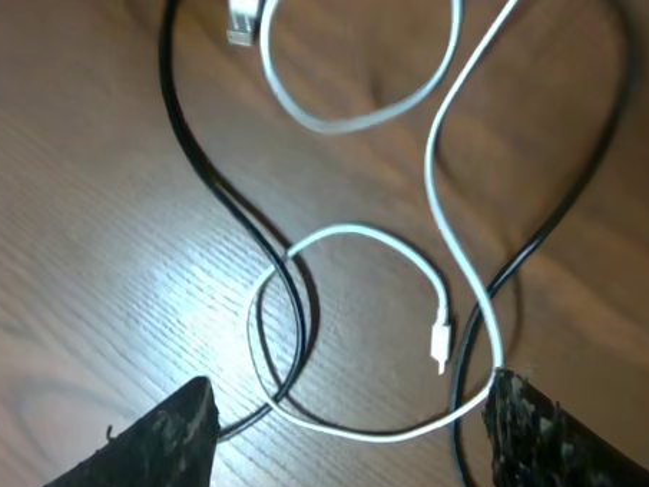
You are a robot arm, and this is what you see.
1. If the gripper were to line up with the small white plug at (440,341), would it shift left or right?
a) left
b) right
b) right
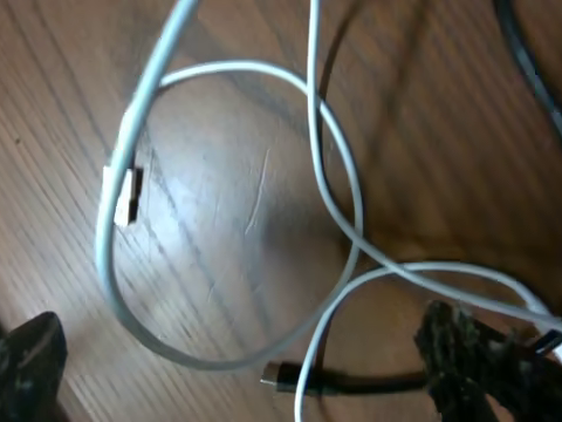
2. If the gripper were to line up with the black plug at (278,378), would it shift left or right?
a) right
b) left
a) right
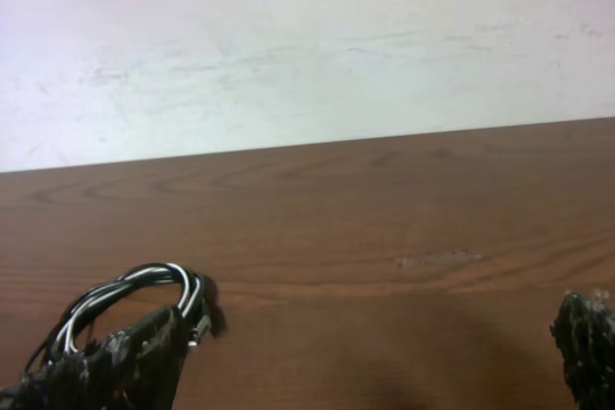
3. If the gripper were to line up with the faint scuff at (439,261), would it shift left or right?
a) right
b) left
a) right
